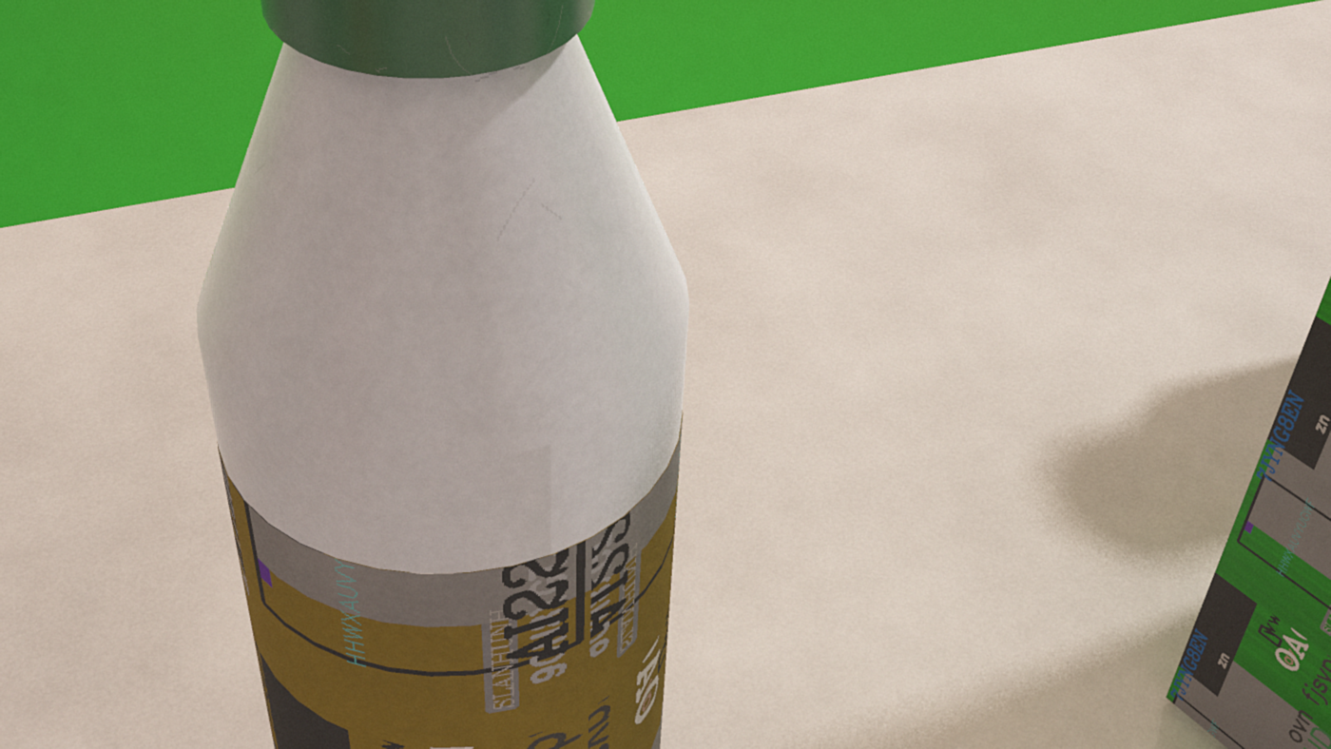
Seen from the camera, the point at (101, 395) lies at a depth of three hundred twelve millimetres.
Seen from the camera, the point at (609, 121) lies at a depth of one hundred fifty-two millimetres.
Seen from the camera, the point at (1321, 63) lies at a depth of four hundred thirty-eight millimetres.
